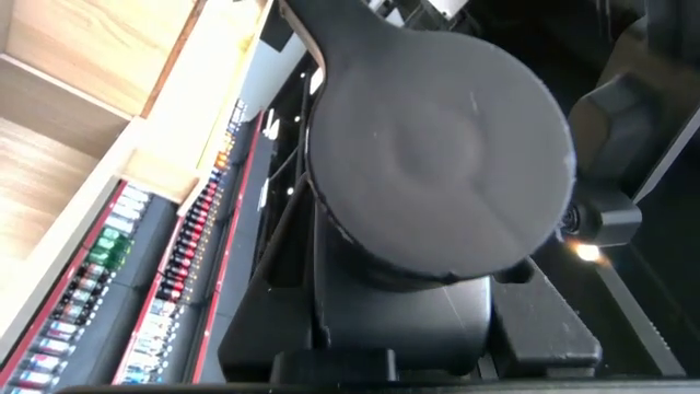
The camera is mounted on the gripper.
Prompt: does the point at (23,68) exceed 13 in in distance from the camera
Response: yes

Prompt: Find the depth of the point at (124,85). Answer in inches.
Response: 29.2

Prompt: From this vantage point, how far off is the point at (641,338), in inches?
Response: 89.0

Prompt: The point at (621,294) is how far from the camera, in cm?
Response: 246.7

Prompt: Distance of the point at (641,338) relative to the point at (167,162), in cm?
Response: 288.5

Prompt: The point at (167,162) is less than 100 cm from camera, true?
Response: yes

